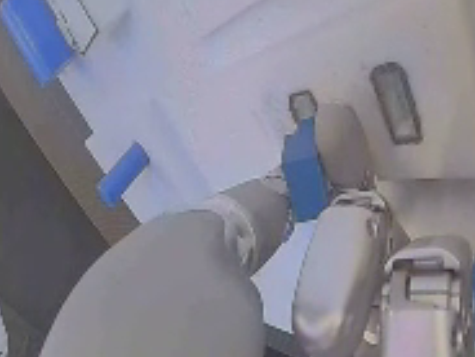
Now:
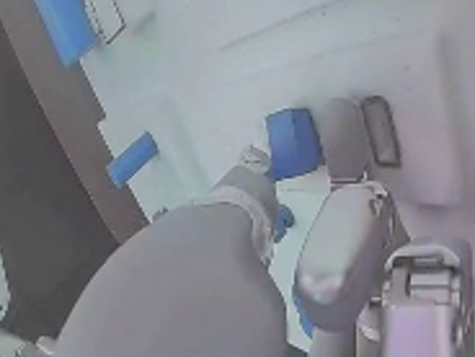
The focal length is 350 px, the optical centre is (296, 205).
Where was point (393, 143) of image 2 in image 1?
[412, 115]
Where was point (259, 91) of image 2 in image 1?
[251, 78]
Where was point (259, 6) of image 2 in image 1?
out of view
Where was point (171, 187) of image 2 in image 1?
[168, 197]
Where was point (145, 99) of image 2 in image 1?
[130, 107]
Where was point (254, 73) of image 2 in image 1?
[244, 59]
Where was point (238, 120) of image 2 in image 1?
[233, 114]
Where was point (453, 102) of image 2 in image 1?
out of view
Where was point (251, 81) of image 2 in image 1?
[242, 68]
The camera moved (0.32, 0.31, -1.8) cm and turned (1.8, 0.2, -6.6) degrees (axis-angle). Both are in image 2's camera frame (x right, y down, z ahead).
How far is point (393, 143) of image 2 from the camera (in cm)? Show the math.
In image 1: (412, 115)
Lens distortion: too large to triangulate
Depth ≈ 12.5 cm
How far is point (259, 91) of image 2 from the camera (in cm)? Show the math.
In image 1: (251, 78)
Lens distortion: too large to triangulate
Depth ≈ 16.3 cm
